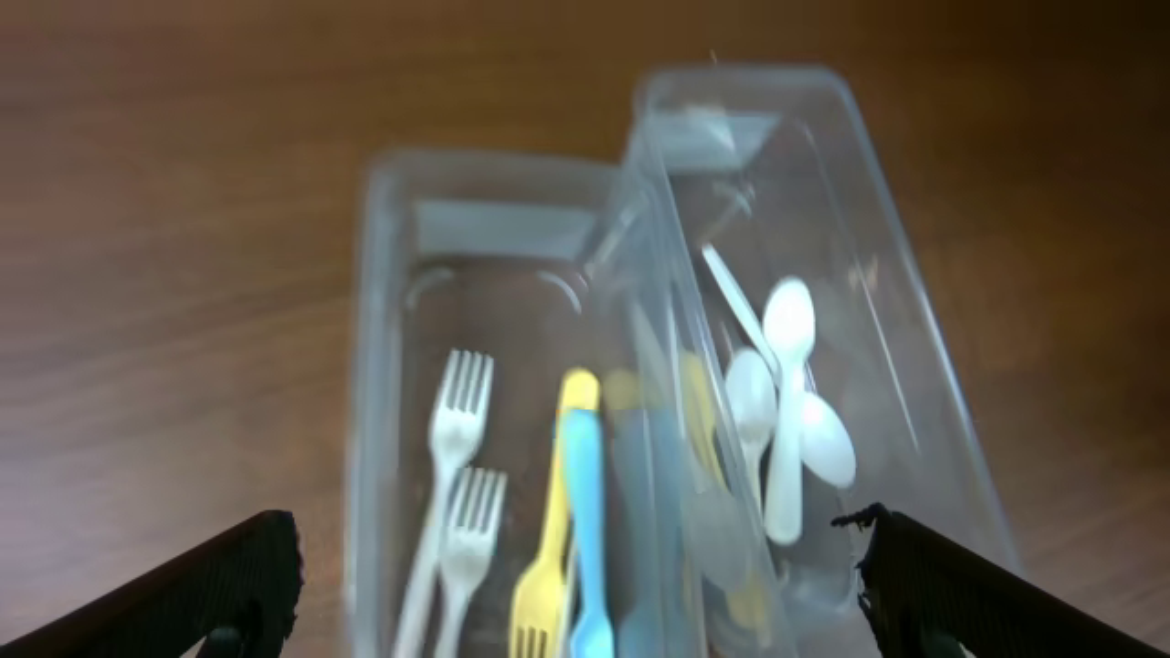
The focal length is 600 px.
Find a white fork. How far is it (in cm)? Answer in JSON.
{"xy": [478, 503], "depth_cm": 31.3}
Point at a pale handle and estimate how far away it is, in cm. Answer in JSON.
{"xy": [781, 503], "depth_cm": 34.6}
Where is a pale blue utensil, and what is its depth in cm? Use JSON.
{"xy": [587, 532], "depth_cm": 31.1}
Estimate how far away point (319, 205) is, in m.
0.339
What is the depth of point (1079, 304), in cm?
47.3
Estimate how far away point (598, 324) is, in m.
0.361
